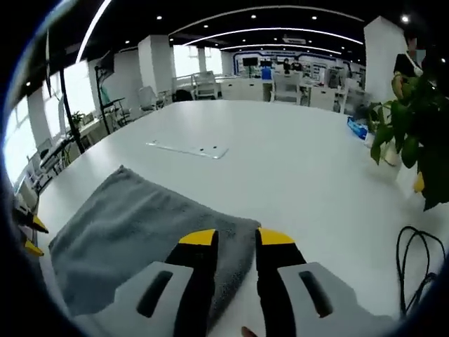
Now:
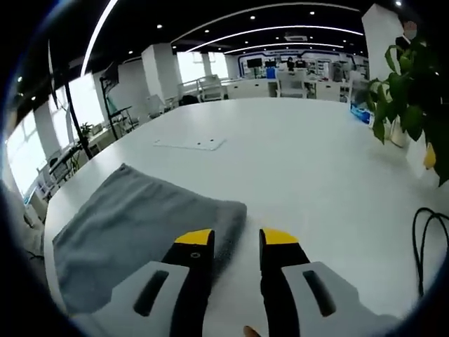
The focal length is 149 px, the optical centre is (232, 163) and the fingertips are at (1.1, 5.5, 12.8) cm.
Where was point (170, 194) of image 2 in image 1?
[180, 207]
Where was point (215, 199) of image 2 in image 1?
[229, 215]
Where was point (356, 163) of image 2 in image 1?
[351, 180]
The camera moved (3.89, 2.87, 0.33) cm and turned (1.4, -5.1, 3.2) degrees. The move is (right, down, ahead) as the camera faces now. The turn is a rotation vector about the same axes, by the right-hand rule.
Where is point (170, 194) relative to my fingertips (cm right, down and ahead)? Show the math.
Same point in image 1: (180, 207)
Lens distortion: small
Without the rotation = (180, 207) rotated by (-1.4, 5.1, -3.2) degrees = (197, 212)
Shift in x = 197 - 170 = 27 px
Pixels from centre = 197 - 232 = -35 px
Depth = (focal length · move right - pixels from centre · move ahead) / shift = (149 · 3.89 - (-35) · 0.33) / 27 = (579.61 - (-11.55)) / 27 = 591.16 / 27 = 21.9 cm
Right of the camera ≈ -9.8 cm
Down from the camera ≈ 4.9 cm
From the fingertips = (right, down, depth) - fingertips = (-9.8, 4.9, 21.9) - (1.1, 5.5, 12.8) = (-10.9, -0.6, 9.1) cm
Between the fingers? no
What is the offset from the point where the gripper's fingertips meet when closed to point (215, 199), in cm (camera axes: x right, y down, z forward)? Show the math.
Same point in image 1: (229, 215)
Lens distortion: small
Without the rotation = (229, 215) rotated by (-1.4, 5.1, -3.2) degrees = (245, 219)
Shift in x = 245 - 215 = 30 px
Pixels from centre = 245 - 232 = 13 px
Depth = (focal length · move right - pixels from centre · move ahead) / shift = (149 · 3.89 - 13 · 0.33) / 30 = (579.61 - 4.29) / 30 = 575.32 / 30 = 19.2 cm
Right of the camera = (x - centre x) · depth / focal length = (215 - 232) · 19.2 / 149 = -2.2 cm
Down from the camera = (y - centre y) · depth / focal length = (199 - 163) · 19.2 / 149 = 4.6 cm
From the fingertips = (right, down, depth) - fingertips = (-2.2, 4.6, 19.2) - (1.1, 5.5, 12.8) = (-3.3, -0.9, 6.4) cm
Between the fingers? no
